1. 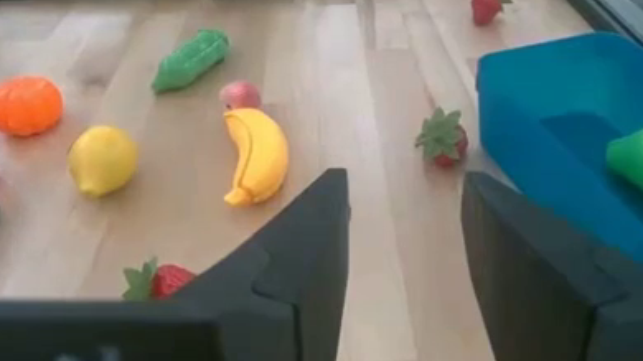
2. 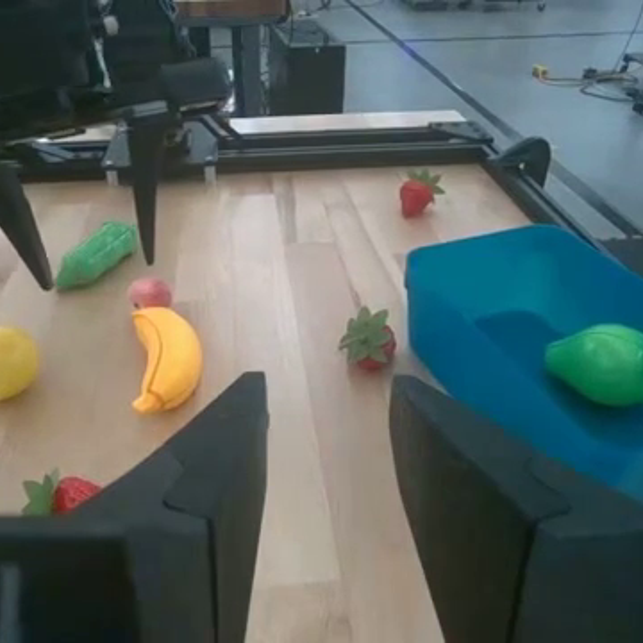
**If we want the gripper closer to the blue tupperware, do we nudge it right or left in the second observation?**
Right

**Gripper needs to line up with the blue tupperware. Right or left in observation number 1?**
Right

